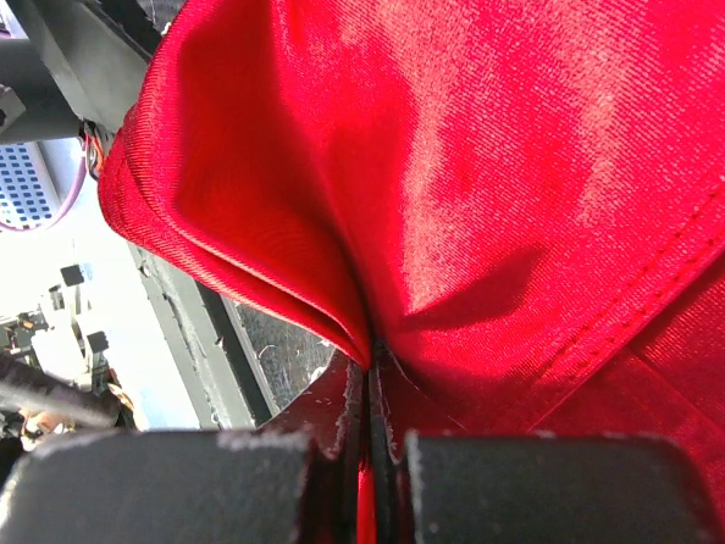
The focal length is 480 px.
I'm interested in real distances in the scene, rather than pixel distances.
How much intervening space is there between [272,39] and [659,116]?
8.2 cm

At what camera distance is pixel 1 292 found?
2085 mm

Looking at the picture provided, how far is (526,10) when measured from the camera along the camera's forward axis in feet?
0.266

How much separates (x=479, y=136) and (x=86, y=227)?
56.9 centimetres

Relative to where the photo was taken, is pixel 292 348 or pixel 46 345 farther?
pixel 46 345

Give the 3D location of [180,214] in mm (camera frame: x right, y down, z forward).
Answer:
(-40, -13, 106)

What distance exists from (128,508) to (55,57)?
0.162 metres

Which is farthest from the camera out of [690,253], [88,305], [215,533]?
[88,305]

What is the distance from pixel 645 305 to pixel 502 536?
0.211 ft

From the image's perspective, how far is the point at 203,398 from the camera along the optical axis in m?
0.340

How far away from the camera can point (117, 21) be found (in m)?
0.132

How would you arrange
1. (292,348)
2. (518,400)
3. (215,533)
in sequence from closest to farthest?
1. (215,533)
2. (518,400)
3. (292,348)

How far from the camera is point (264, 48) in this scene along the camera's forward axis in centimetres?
11.1

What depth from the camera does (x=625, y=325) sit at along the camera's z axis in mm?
82

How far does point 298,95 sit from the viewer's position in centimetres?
11.5

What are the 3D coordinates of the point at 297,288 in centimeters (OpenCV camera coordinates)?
(-1.5, 0.4, 11.0)

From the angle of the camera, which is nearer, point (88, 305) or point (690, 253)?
point (690, 253)

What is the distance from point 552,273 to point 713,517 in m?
0.065

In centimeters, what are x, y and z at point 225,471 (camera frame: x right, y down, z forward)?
(-0.9, 1.4, 3.2)

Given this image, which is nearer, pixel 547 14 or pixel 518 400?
pixel 547 14

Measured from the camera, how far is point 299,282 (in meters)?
0.112

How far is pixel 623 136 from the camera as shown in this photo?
7.7cm

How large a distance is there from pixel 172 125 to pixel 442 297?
2.79 inches
